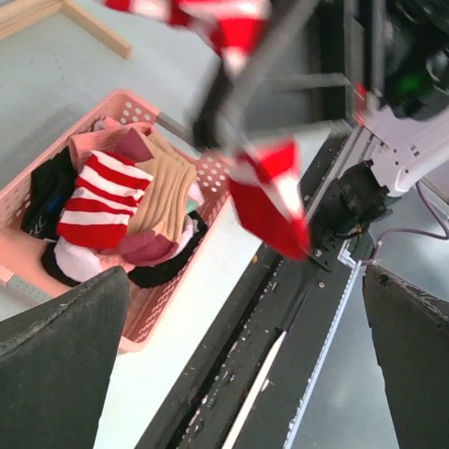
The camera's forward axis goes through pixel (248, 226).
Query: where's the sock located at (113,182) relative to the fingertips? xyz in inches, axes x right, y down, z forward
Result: (-6.2, -2.7, 12.6)
